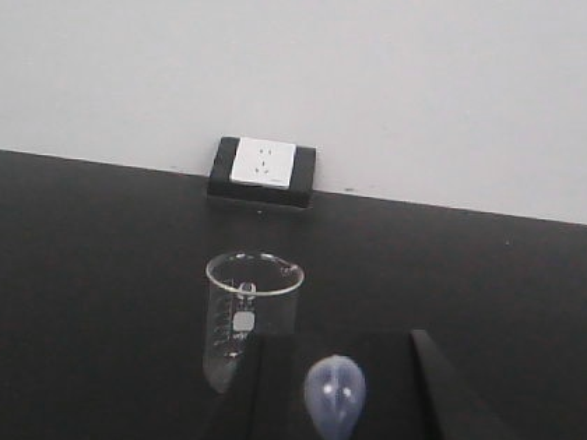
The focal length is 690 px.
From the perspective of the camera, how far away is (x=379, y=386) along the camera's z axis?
0.344 feet

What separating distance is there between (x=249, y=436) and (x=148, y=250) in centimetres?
71.8

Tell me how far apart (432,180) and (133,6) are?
511 millimetres

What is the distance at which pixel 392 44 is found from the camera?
0.983 meters

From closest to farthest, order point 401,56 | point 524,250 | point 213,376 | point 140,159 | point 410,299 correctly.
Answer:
point 213,376 → point 410,299 → point 524,250 → point 401,56 → point 140,159

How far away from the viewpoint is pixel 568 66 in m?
0.968

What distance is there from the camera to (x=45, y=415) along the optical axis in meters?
0.508

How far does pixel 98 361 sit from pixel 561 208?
0.750 metres

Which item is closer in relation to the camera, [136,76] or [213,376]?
[213,376]

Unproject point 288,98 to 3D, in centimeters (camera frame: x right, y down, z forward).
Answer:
(-0.7, -18.2, 102.8)

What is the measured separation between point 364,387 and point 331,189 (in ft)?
3.198

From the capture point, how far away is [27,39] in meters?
1.036

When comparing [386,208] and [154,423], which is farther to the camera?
[386,208]

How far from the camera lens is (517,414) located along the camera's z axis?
553 millimetres

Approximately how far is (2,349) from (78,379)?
0.257 feet

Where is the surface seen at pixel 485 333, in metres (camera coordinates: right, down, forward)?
(0.191, 0.113, 0.680)

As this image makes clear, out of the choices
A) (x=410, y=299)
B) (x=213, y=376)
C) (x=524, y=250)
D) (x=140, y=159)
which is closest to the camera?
(x=213, y=376)

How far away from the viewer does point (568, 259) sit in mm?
895

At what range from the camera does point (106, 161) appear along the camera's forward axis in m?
1.094

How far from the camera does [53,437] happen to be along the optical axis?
0.487m

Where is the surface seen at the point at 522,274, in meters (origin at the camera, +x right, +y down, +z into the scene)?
(0.279, 0.067, 0.831)

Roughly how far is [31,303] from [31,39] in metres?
0.530

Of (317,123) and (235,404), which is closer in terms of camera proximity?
(235,404)
